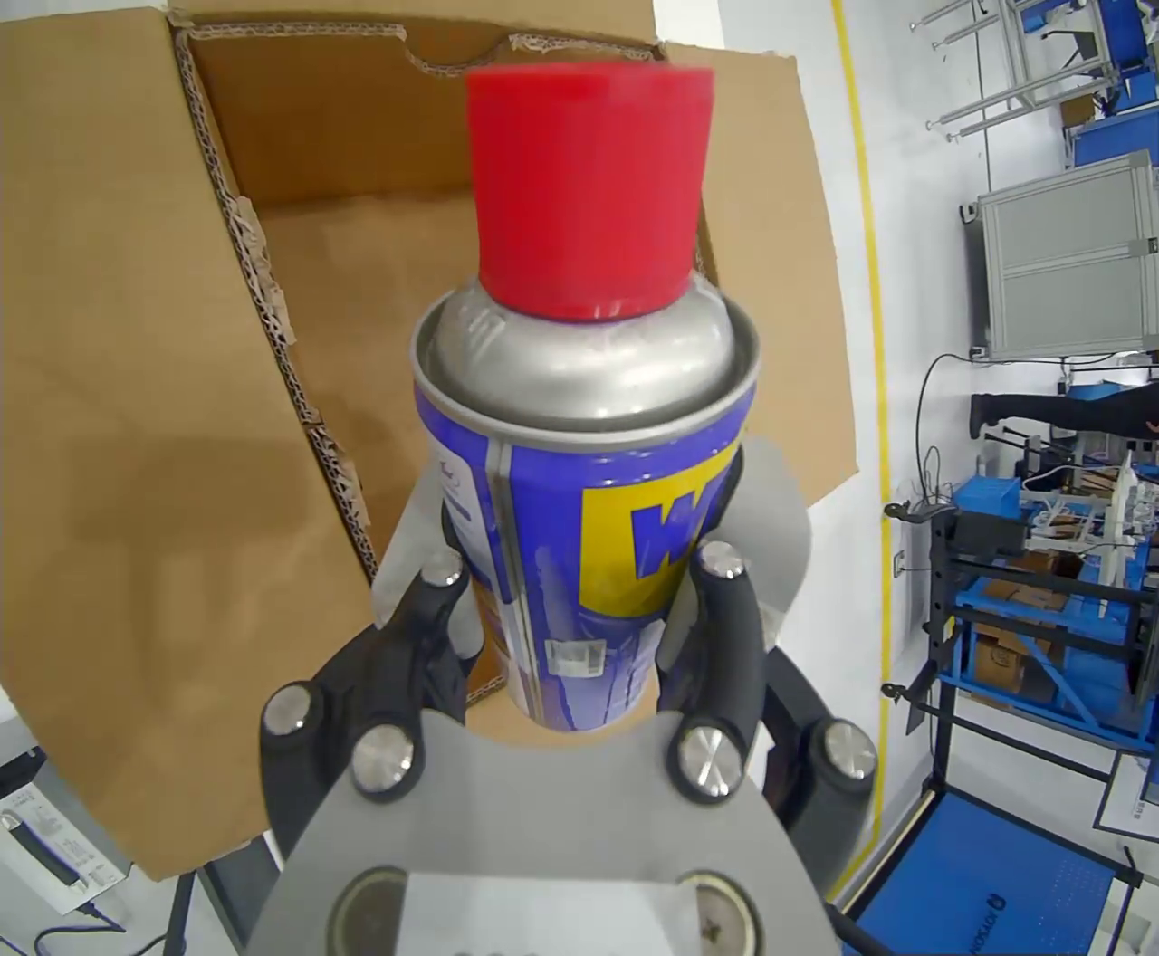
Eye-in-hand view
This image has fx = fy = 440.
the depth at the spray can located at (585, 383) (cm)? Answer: 6.5 centimetres
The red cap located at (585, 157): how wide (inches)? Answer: 1.3 inches
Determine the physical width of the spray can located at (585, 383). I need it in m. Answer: 0.057 metres
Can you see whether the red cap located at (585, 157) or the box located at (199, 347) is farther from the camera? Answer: the box
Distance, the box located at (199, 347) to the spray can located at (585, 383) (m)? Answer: 0.152 metres
